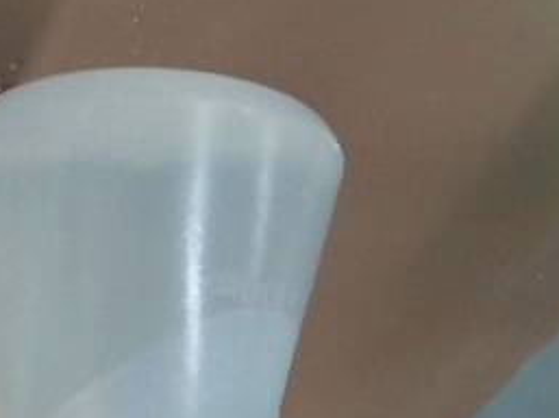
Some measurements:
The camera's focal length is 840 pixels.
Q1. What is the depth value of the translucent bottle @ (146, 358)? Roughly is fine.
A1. Along the camera's viewing axis, the translucent bottle @ (146, 358) is 5 in out.

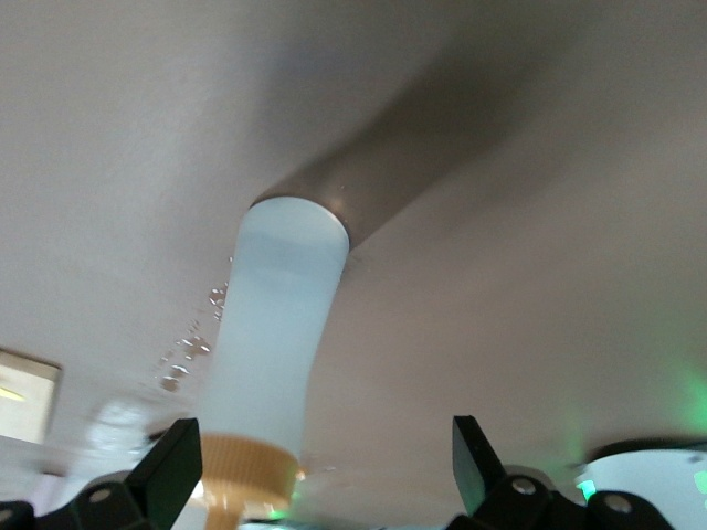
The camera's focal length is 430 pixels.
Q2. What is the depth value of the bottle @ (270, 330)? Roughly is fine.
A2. Along the camera's viewing axis, the bottle @ (270, 330) is 8 in out.

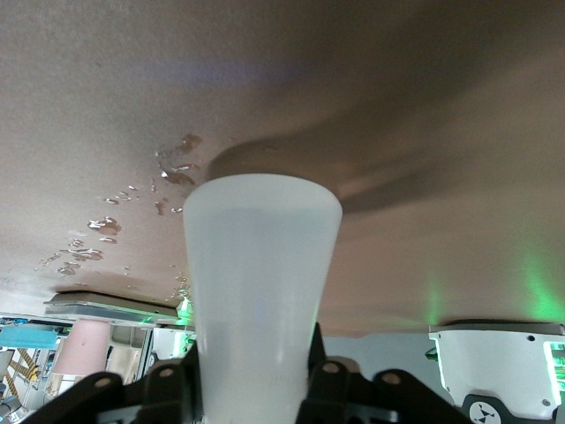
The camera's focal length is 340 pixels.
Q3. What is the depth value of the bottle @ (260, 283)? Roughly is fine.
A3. Along the camera's viewing axis, the bottle @ (260, 283) is 5 in out.

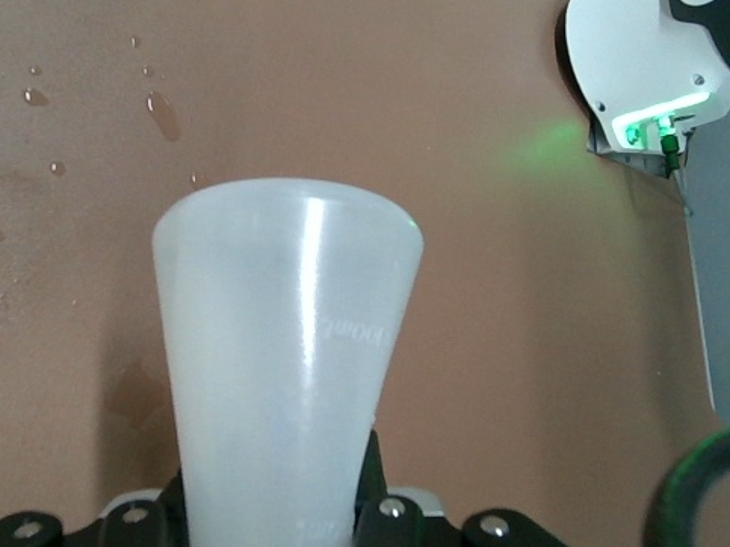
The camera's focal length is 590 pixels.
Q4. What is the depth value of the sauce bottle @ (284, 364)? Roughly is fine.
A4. Along the camera's viewing axis, the sauce bottle @ (284, 364) is 5 in out.

